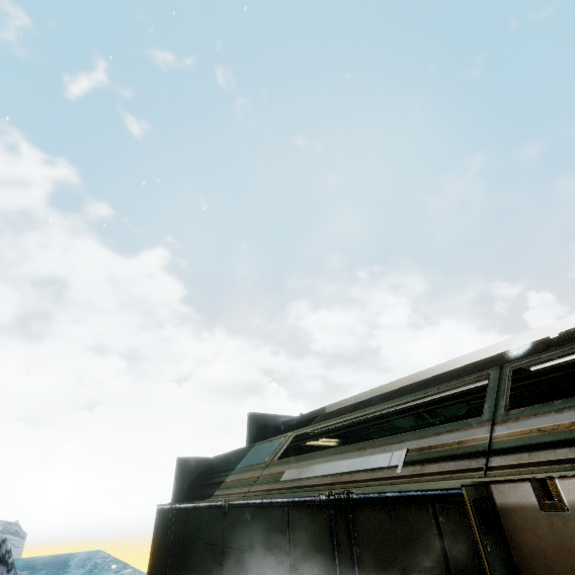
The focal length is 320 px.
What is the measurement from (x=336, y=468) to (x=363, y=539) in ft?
3.47

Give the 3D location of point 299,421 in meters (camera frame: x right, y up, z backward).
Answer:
(0.31, -3.61, -8.74)

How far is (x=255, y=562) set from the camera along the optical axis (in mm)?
3601

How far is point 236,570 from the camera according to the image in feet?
12.7

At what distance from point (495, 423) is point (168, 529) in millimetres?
6245

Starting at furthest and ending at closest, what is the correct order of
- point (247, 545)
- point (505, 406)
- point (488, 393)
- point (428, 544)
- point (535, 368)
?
point (247, 545) > point (535, 368) > point (488, 393) > point (505, 406) > point (428, 544)

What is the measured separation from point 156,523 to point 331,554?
5688 mm

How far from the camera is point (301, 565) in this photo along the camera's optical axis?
3013 mm

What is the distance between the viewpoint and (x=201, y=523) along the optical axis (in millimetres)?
4969

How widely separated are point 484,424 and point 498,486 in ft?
1.93

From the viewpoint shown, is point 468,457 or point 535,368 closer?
point 468,457

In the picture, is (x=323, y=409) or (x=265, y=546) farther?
(x=323, y=409)

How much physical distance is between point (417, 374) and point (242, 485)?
3.58 m

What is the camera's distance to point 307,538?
3035 mm

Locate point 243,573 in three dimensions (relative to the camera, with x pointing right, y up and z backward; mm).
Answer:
(-500, -3250, -3737)

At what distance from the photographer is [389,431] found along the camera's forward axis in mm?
8734

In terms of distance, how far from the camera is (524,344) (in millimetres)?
4500

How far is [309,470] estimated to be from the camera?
397 centimetres

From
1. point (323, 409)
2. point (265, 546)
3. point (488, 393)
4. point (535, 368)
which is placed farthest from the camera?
point (323, 409)

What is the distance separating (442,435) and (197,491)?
5.53 meters

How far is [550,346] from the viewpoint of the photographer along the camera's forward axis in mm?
4139

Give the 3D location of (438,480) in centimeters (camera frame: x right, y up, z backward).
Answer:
(113, -144, -244)
